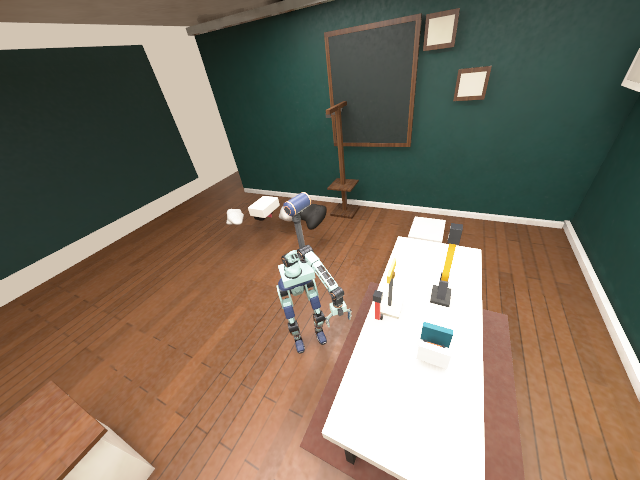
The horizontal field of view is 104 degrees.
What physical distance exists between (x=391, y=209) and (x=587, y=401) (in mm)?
3406

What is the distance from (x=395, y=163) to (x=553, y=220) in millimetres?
2499

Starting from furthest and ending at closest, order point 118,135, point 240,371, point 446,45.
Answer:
point 118,135
point 446,45
point 240,371

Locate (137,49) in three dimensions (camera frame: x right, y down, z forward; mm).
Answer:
(-4116, -4296, 5689)

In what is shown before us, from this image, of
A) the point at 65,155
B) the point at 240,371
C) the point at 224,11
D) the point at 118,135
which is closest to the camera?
the point at 240,371

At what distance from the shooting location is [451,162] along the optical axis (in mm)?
3949

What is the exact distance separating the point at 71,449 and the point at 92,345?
199.8cm

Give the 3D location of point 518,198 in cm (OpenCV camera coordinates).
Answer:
(301.4, -63.0, 383.0)

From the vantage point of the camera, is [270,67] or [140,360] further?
[270,67]

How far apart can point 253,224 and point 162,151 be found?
3783 mm

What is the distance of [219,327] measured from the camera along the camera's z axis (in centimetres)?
304.6

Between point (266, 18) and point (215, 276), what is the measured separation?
4069 millimetres

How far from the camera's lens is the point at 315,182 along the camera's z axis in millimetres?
5300

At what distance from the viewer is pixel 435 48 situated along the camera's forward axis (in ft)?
10.461

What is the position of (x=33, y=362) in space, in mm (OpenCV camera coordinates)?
(-3374, 1443, 2971)

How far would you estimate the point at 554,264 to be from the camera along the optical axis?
319.1cm

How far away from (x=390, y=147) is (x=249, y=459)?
4.330 meters

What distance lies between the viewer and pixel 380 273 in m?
3.441

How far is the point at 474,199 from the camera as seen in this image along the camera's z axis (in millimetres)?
4114

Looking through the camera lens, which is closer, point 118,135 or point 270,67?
point 270,67

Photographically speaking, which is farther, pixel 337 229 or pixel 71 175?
pixel 71 175

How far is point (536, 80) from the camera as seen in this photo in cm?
303.2

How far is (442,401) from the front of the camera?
4.747 ft
